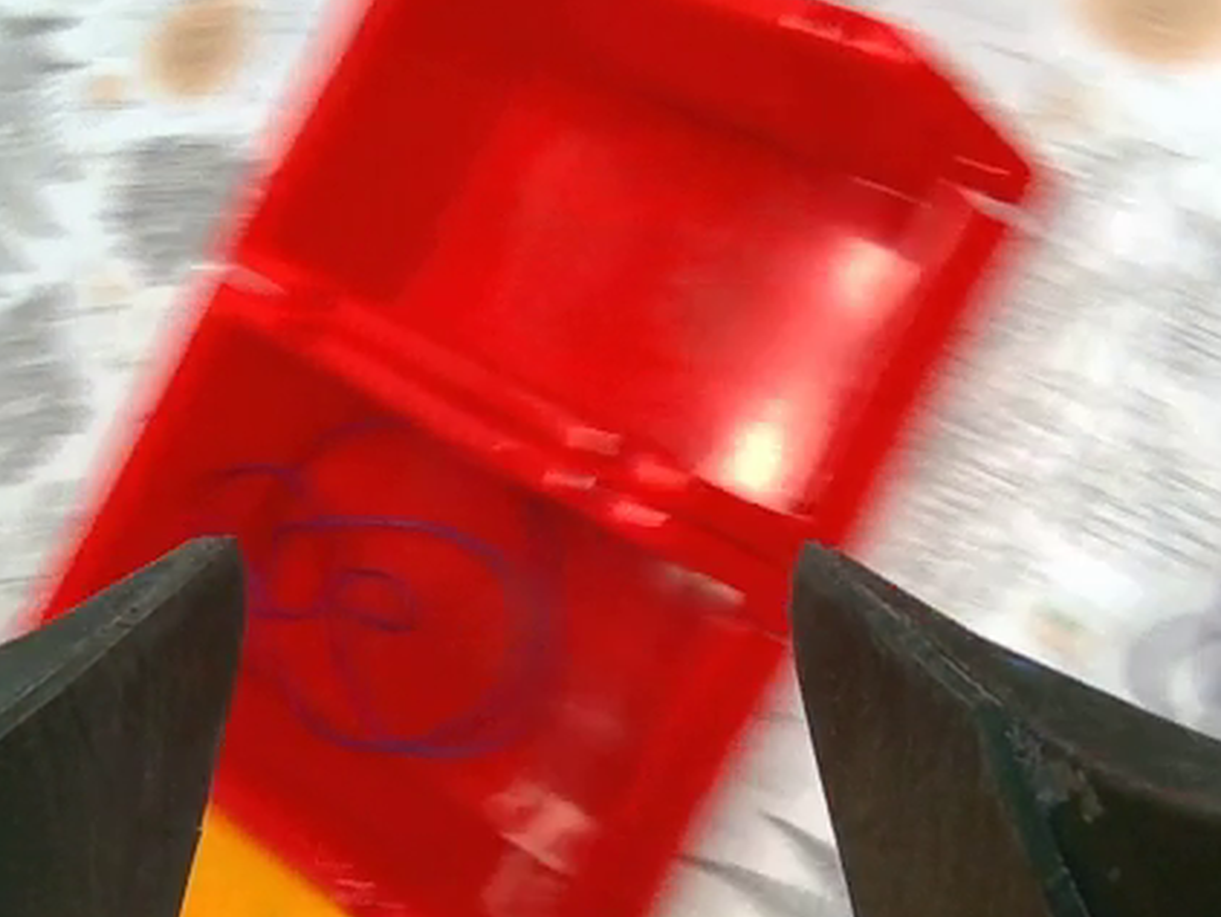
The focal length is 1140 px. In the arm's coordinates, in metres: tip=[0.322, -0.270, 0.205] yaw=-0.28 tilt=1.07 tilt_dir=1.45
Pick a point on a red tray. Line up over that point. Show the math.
Red tray: at (609, 250)
Spot straight below the gripper: (708, 600)
Error right in the picture ≈ -0.028 m
Error up in the picture ≈ 0.107 m
Picture right, in the arm's axes = (cos(yaw), sin(yaw)) = (cos(-0.28), sin(-0.28)) = (0.961, -0.276)
Picture up, in the arm's axes = (-sin(yaw), cos(yaw)) = (0.276, 0.961)
Move = error right × picture right + error up × picture up = -0.028 × (0.961, -0.276) + 0.107 × (0.276, 0.961) = (0.003, 0.111) m
Goal = tip + move = (0.322, -0.270) + (0.003, 0.111) = (0.325, -0.159) m
Length of the move = √(0.003² + 0.111²) = 0.111 m
Lined up already (within 0.02 m)? 0.111 ≥ 0.02, so no
